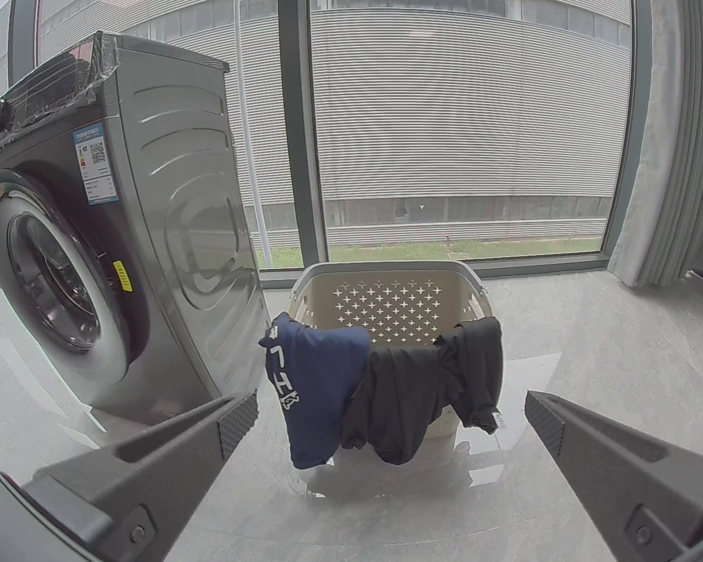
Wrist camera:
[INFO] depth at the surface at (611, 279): 106.6 centimetres.
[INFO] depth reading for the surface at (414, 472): 56.4 centimetres.
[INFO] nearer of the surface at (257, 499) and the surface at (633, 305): The surface at (257, 499).
